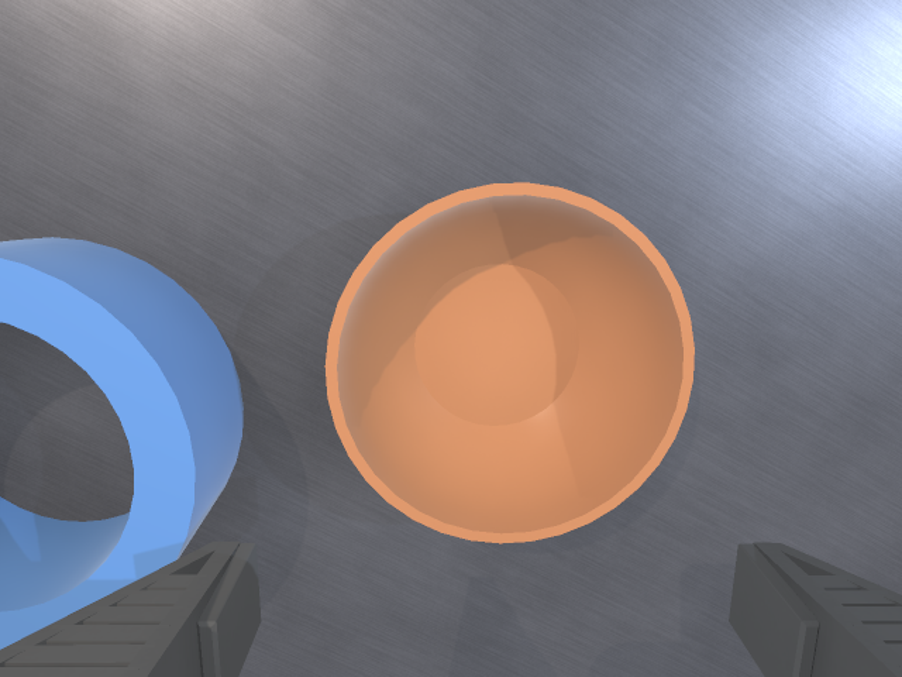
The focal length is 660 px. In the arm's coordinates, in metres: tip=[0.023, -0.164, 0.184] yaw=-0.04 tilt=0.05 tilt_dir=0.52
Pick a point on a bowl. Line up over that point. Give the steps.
Bowl: at (509, 363)
Going straight down, the gripper lands at: (453, 388)
Gap right in the picture ≈ 0.018 m
Gap up in the picture ≈ 0.009 m
Picture right, in the arm's axes = (cos(yaw), sin(yaw)) = (cos(-0.04), sin(-0.04)) = (0.999, -0.040)
Picture up, in the arm's axes = (-sin(yaw), cos(yaw)) = (0.040, 0.999)
Move = gap right * picture right + gap up * picture up = 0.018 * (0.999, -0.040) + 0.009 * (0.040, 0.999) = (0.018, 0.008) m
Target = tip + move = (0.023, -0.164) + (0.018, 0.008) = (0.041, -0.156) m
Distance to move = sqrt(0.018^2 + 0.008^2) = 0.01970 m
Already lined up (within 0.02 m)? 0.01970 < 0.02, so yes
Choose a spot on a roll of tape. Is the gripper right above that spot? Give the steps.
Roll of tape: at (157, 406)
Going straight down, the gripper lands at: (453, 388)
Gap right in the picture ≈ -0.073 m
Gap up in the picture ≈ 0.009 m (measured in the arm's xy plane; from this camera angle, the point appears below the landing spot)
Picture right, in the arm's axes = (cos(yaw), sin(yaw)) = (cos(-0.04), sin(-0.04)) = (0.999, -0.040)
Picture up, in the arm's axes = (-sin(yaw), cos(yaw)) = (0.040, 0.999)
Move = gap right * picture right + gap up * picture up = -0.073 * (0.999, -0.040) + 0.009 * (0.040, 0.999) = (-0.073, 0.012) m
Target = tip + move = (0.023, -0.164) + (-0.073, 0.012) = (-0.050, -0.152) m
Distance to move = sqrt((-0.073)^2 + 0.012^2) = 0.074 m
Lined up (within 0.02 m)? 0.074 >= 0.02, so no
